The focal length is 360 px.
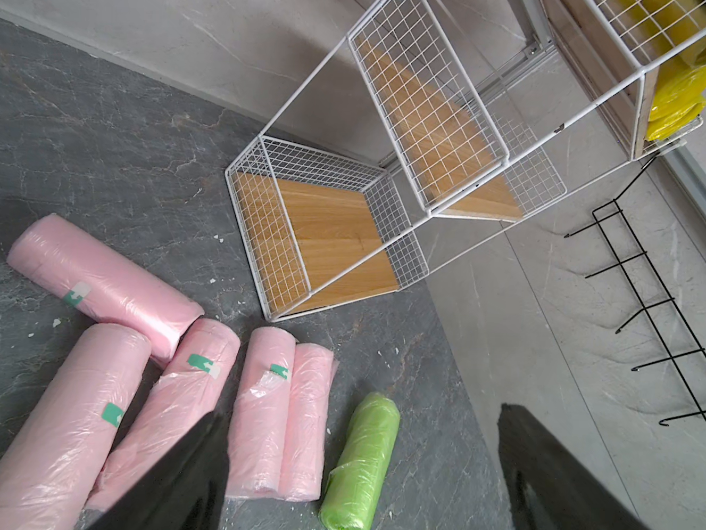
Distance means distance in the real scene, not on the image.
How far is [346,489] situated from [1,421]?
0.916ft

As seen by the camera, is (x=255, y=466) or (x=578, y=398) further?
(x=578, y=398)

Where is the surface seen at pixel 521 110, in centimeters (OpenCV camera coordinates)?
(34.9, -29.9, 70.0)

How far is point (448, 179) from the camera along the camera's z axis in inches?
11.54

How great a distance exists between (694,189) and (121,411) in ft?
2.445

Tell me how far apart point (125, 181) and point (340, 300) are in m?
0.295

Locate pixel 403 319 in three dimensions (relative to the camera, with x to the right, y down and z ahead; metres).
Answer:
(0.092, 0.088, 0.645)

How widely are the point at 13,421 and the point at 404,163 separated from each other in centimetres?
32.8

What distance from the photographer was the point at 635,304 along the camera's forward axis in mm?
583

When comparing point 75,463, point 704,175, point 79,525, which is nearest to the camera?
point 75,463

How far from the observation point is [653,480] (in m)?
0.570

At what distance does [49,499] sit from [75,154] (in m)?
0.271

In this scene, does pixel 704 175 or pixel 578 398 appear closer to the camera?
pixel 704 175

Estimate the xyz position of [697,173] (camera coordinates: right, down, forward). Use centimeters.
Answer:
(51.7, -12.8, 50.6)

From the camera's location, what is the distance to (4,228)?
0.287 metres

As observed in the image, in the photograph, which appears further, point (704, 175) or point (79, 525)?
point (704, 175)

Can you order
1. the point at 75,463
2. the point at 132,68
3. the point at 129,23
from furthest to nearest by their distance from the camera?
1. the point at 132,68
2. the point at 129,23
3. the point at 75,463

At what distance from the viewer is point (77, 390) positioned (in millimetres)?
249

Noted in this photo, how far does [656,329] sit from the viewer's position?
0.563 metres

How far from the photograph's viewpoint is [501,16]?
574 mm

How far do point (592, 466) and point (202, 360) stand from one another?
66.6 cm

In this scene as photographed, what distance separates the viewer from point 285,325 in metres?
0.450

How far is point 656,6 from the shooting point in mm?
201
